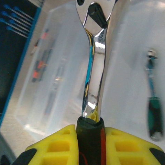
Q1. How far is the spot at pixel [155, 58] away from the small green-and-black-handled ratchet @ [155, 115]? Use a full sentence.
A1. The spot at pixel [155, 58] and the small green-and-black-handled ratchet @ [155, 115] are 0.101m apart.

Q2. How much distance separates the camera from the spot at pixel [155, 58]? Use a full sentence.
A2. The camera is separated from the spot at pixel [155, 58] by 0.230m.

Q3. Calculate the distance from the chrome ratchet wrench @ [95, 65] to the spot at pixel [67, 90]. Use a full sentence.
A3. distance from the chrome ratchet wrench @ [95, 65] to the spot at pixel [67, 90] is roughly 0.316m

